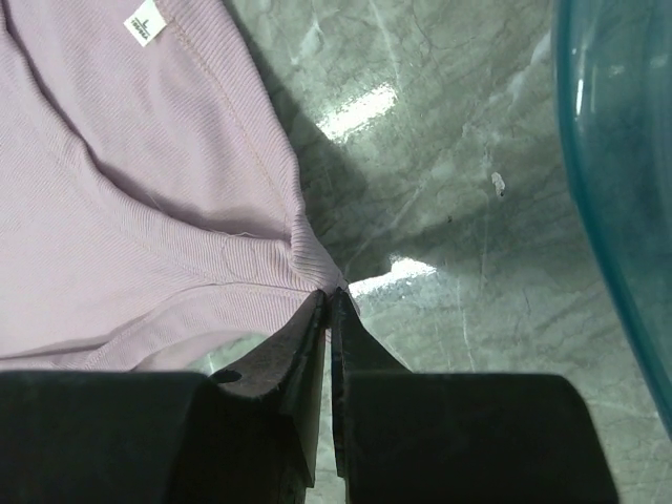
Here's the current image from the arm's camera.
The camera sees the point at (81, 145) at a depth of 20.4cm.
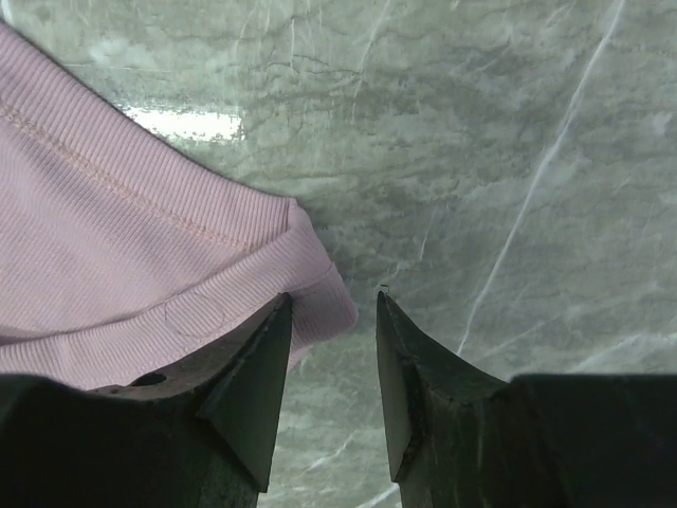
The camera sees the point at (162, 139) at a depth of 14.1cm.
